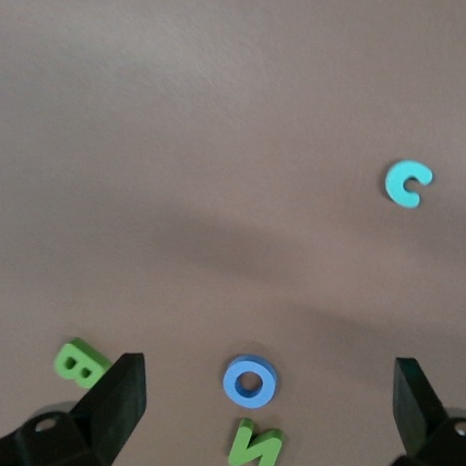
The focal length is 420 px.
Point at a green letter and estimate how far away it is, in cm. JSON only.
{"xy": [265, 447], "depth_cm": 27.0}
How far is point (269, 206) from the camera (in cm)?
24.8
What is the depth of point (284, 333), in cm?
26.3
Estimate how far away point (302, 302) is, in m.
0.26
